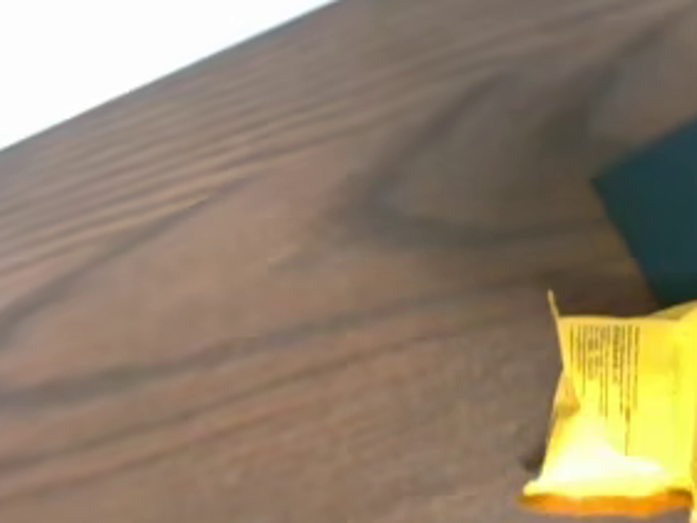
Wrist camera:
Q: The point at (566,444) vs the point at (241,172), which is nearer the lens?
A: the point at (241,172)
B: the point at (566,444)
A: B
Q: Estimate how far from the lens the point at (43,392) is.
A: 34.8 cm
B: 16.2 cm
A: A
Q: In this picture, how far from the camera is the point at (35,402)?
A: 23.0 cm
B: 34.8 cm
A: B
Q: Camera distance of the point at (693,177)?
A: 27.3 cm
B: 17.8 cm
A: A
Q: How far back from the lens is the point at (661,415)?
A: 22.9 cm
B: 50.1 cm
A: A
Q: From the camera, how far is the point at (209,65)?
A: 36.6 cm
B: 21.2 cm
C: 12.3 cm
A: A
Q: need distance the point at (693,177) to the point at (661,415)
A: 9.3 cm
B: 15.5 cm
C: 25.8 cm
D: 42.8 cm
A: A
